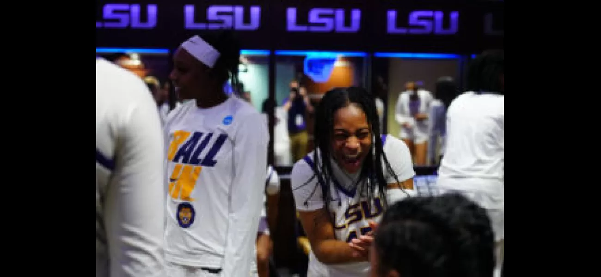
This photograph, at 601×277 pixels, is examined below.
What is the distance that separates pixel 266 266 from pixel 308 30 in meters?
4.66

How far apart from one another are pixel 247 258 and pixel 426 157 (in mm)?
7170

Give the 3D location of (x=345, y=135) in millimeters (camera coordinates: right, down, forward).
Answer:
(161, -11, 2469)

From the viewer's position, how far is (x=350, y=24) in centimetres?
878

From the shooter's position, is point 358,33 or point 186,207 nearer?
point 186,207

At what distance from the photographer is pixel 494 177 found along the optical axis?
12.6 ft

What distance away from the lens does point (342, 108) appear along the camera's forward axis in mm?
2516

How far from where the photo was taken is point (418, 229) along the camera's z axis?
4.68 feet

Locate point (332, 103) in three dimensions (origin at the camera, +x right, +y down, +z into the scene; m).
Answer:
(0.12, -0.13, 2.55)

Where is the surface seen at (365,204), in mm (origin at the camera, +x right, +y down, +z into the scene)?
(239, 242, 2531)

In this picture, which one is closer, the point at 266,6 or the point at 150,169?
the point at 150,169

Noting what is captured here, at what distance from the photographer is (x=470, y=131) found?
3.84 m

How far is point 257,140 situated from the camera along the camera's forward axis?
2.88 metres

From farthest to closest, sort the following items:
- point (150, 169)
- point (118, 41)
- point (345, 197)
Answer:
point (118, 41) > point (345, 197) > point (150, 169)

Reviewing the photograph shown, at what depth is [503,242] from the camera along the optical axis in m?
3.79

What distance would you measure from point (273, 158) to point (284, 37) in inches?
60.7

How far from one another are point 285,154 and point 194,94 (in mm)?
6511

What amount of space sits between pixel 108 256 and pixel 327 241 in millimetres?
1139

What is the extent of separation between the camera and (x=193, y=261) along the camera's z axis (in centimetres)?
289

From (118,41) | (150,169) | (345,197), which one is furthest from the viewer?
(118,41)

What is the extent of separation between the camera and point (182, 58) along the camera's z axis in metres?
3.05

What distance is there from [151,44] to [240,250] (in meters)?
6.22

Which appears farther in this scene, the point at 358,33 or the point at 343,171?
the point at 358,33
